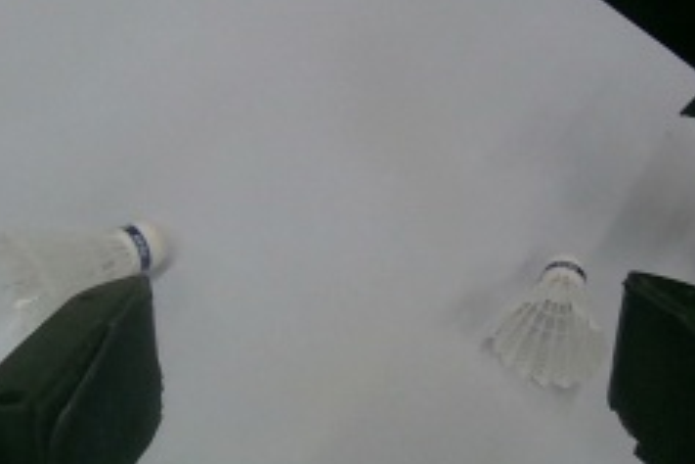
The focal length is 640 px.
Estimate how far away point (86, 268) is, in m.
0.29
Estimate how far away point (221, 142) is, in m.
0.39
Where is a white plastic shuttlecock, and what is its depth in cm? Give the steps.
Location: (549, 345)
Edges: (526, 301), (600, 359)
Size in the image = √((600 - 526)² + (359 - 301)²) = 94 px
Real size ≈ 5.6 cm
Depth = focal length × real size / size in the image = 640 × 5.6 / 94 = 38.1 cm
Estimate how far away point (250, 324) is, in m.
0.35
